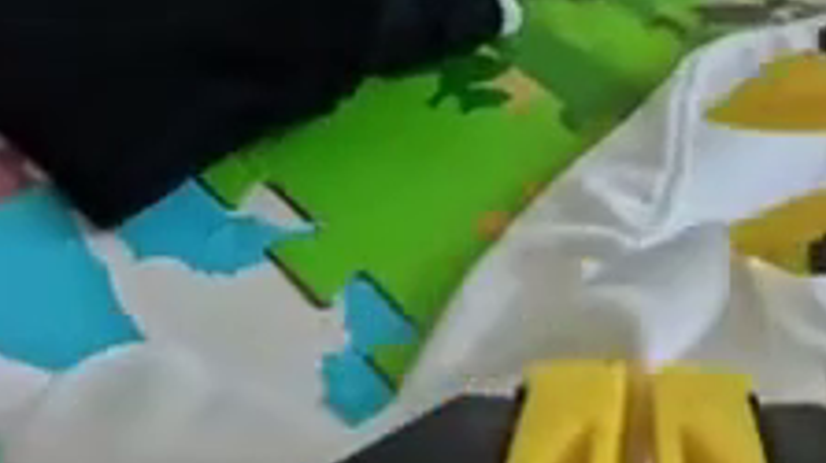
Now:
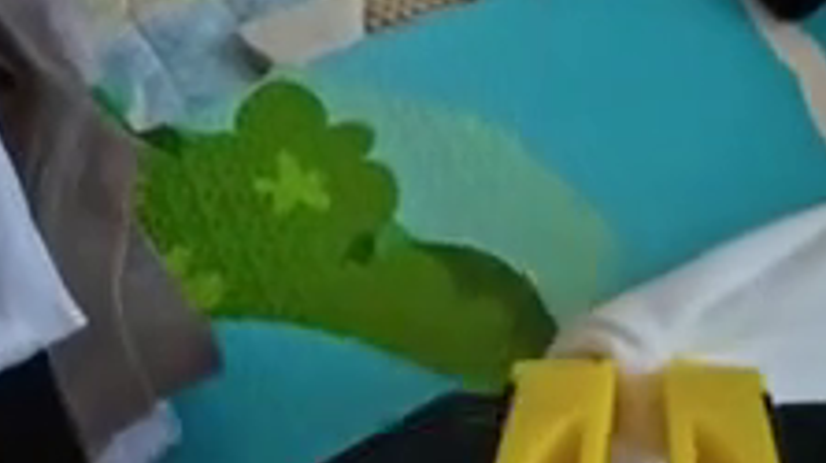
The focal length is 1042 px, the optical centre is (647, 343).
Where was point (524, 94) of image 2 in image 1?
out of view
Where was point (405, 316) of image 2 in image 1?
out of view
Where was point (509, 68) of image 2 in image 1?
out of view
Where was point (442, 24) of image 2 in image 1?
out of view
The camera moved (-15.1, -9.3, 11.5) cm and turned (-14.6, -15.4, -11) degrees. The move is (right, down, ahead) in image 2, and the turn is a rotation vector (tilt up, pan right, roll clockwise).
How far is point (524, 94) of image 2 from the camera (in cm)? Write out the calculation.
Same point in image 1: out of view, so can't triangulate
Estimated depth ≈ 32.3 cm
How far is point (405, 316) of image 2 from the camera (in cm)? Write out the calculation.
Same point in image 1: out of view, so can't triangulate
Estimated depth ≈ 28.7 cm
